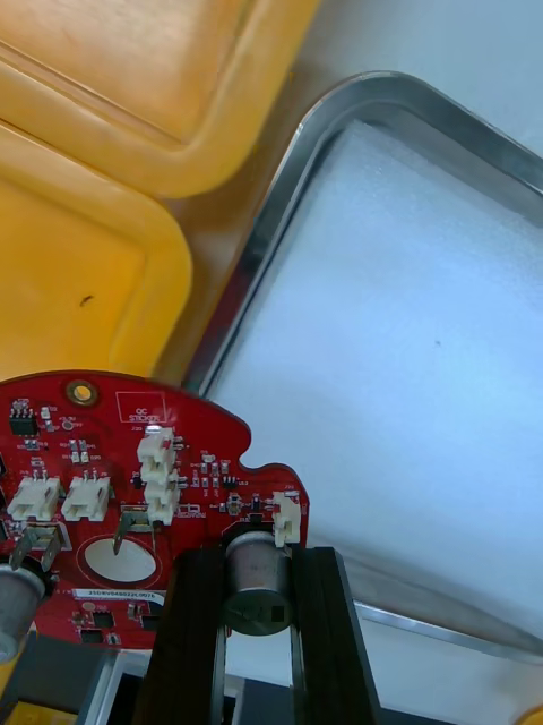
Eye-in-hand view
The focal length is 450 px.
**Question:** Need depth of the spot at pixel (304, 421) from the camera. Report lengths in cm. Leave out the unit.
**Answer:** 25.0

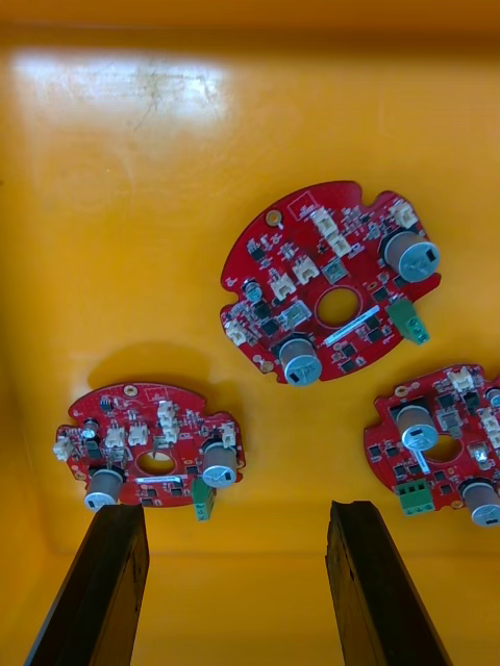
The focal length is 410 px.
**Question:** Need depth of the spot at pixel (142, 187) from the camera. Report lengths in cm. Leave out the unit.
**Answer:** 16.5

